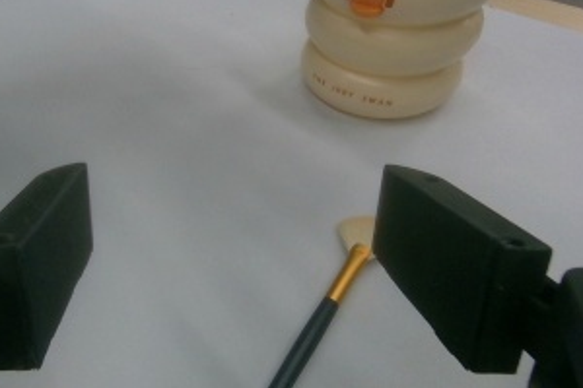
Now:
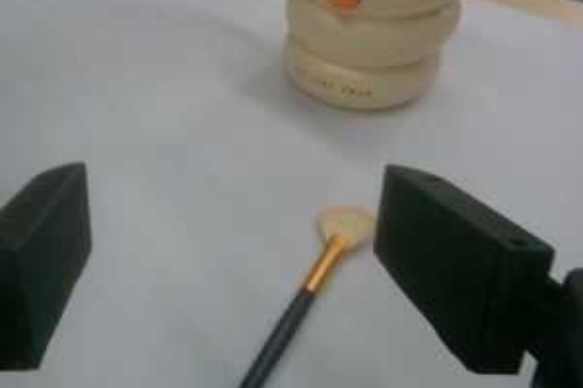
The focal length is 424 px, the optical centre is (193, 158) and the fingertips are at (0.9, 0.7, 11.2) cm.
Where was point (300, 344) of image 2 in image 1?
[323, 354]
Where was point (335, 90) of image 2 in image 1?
[355, 99]
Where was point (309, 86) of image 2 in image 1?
[329, 95]
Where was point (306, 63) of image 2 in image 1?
[325, 71]
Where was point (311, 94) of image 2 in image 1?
[331, 103]
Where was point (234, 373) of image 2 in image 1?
[249, 379]
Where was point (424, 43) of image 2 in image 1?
[446, 53]
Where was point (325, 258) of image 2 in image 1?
[348, 268]
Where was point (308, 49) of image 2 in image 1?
[327, 58]
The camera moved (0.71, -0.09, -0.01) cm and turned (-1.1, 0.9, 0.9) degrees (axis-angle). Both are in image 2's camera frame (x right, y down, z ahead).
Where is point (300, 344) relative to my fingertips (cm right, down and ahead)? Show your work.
Match in image 1: (323, 354)
Lens distortion: small
Without the rotation = (323, 354) rotated by (1.1, -0.9, -0.9) degrees = (318, 341)
Parallax in x = 318 - 300 = 18 px
Pixels from centre = 318 - 193 = 125 px
Depth = (focal length * move right - pixels from centre * move ahead) / parallax = (424 * 0.71 - 125 * (-0.01)) / 18 = (301.04 - (-1.25)) / 18 = 302.29 / 18 = 16.8 cm
Right of the camera = (x - centre x) * depth / focal length = (300 - 193) * 16.8 / 424 = 4.2 cm
Down from the camera = (y - centre y) * depth / focal length = (344 - 158) * 16.8 / 424 = 7.4 cm
From the fingertips = (right, down, depth) - fingertips = (4.2, 7.4, 16.8) - (0.9, 0.7, 11.2) = (3.3, 6.7, 5.6) cm
Would closing now pinch that exact spot? no
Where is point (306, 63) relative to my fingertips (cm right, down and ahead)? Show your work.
Match in image 1: (325, 71)
Lens distortion: small
Without the rotation = (325, 71) rotated by (1.1, -0.9, -0.9) degrees = (317, 61)
Parallax in x = 317 - 306 = 11 px
Pixels from centre = 317 - 193 = 124 px
Depth = (focal length * move right - pixels from centre * move ahead) / parallax = (424 * 0.71 - 124 * (-0.01)) / 11 = (301.04 - (-1.24)) / 11 = 302.28 / 11 = 27.5 cm
Right of the camera = (x - centre x) * depth / focal length = (306 - 193) * 27.5 / 424 = 7.3 cm
Down from the camera = (y - centre y) * depth / focal length = (63 - 158) * 27.5 / 424 = -6.2 cm
From the fingertips = (right, down, depth) - fingertips = (7.3, -6.2, 27.5) - (0.9, 0.7, 11.2) = (6.4, -6.9, 16.3) cm
Would closing now pinch that exact spot? no
